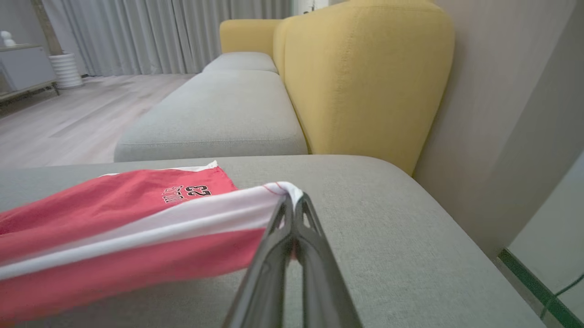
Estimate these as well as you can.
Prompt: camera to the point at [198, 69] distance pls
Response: Around 3299mm.

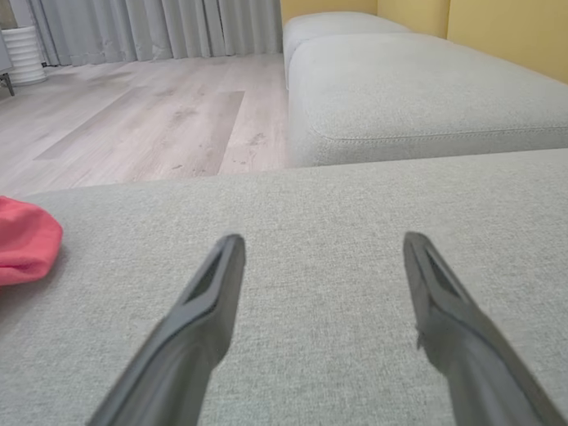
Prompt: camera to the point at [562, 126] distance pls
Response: Around 576mm.

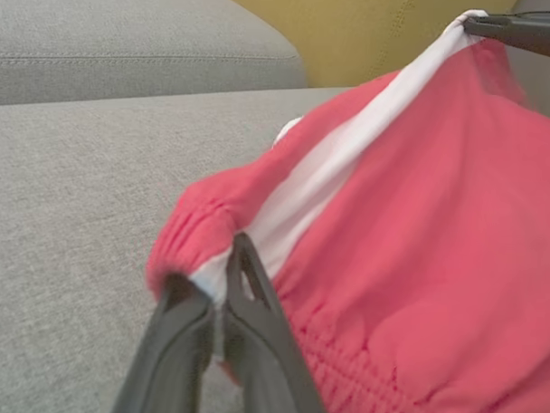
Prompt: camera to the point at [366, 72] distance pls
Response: Around 678mm.

